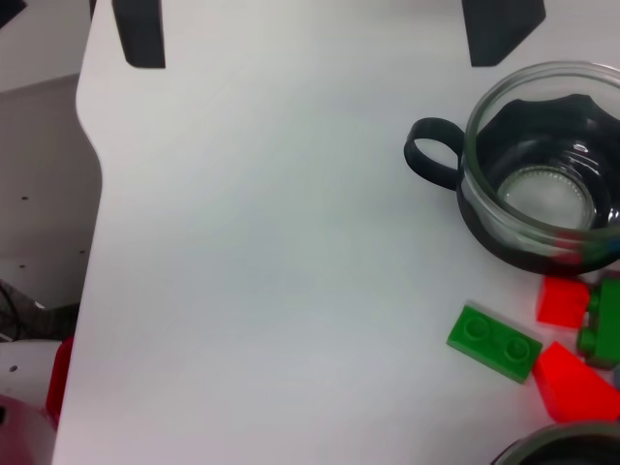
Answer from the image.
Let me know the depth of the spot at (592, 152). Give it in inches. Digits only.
9.8
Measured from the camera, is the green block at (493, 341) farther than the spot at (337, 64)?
No
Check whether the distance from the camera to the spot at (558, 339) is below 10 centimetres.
No
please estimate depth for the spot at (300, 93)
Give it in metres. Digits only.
0.295
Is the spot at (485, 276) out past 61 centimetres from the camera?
No
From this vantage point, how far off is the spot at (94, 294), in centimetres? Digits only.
26.3
